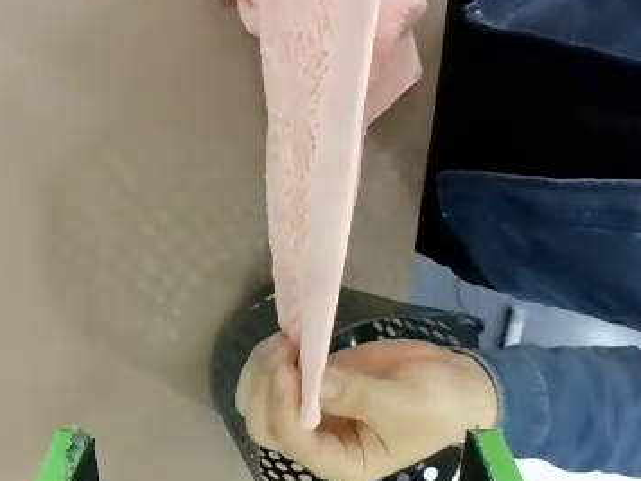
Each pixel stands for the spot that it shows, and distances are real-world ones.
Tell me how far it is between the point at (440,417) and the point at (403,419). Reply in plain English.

Straight-line distance, the point at (440,417) to the point at (403,419): 2.7 cm.

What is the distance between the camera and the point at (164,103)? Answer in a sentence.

The depth of the point at (164,103) is 60.7 cm.

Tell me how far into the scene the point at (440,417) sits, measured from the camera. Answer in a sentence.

From the lens, the point at (440,417) is about 34.2 cm away.

